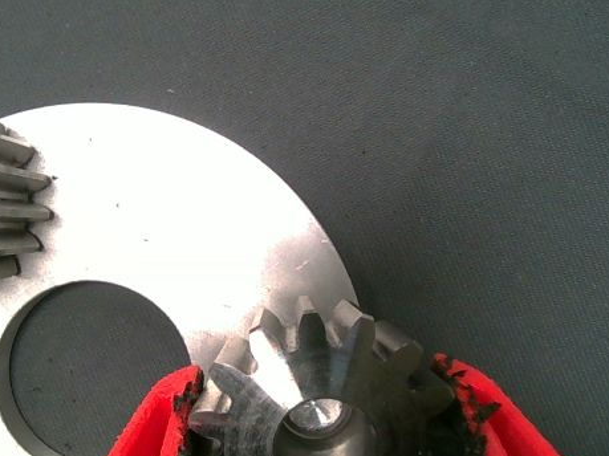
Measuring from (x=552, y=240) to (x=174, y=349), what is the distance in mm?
101

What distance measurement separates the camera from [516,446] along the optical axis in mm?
73

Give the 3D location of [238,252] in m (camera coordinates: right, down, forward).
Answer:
(-0.016, 0.006, 0.123)

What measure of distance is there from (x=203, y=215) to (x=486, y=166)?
0.073m

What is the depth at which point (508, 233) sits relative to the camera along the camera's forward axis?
13.5 centimetres

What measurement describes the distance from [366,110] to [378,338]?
0.069m

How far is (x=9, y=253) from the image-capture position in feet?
0.356

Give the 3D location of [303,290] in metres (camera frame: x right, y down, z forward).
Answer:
(0.000, 0.015, 0.124)

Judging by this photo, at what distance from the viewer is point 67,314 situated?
4.94 inches

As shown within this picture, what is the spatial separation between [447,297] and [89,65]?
4.29 inches

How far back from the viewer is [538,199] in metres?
0.135

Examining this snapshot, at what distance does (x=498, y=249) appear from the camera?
134 mm

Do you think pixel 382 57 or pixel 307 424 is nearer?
pixel 307 424

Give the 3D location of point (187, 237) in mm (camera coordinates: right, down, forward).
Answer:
(-28, 2, 122)

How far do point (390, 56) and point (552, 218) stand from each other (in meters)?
0.059

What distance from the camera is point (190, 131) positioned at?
0.124 m

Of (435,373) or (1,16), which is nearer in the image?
(435,373)

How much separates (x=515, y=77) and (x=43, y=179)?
119mm

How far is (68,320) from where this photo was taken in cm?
12.6

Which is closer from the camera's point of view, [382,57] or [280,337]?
[280,337]

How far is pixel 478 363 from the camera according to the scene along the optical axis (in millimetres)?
134
